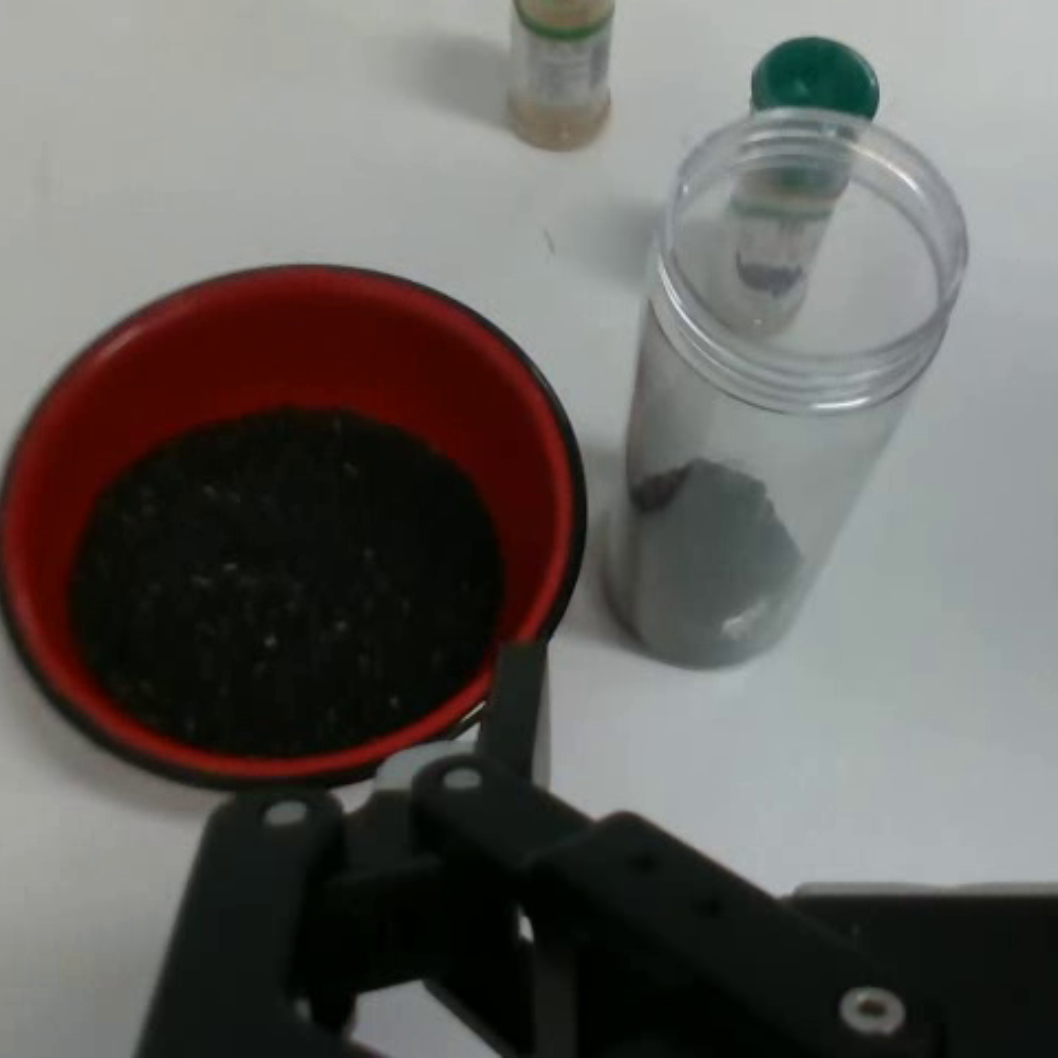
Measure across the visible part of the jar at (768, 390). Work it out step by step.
True size ≈ 5.8 cm
Endpoints: (639, 347), (892, 432)
Size in pixels = √((892 - 639)² + (432 - 347)²) = 267 px
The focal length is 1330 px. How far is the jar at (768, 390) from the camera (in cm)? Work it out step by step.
Distance = focal length · true size / size in pixels = 1330 · 5.8 / 267 = 28.9 cm
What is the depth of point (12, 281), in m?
0.451
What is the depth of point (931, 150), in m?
0.505
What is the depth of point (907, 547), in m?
0.432
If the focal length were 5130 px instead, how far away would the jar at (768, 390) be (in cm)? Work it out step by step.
Distance = focal length · true size / size in pixels = 5130 · 5.8 / 267 = 111.4 cm
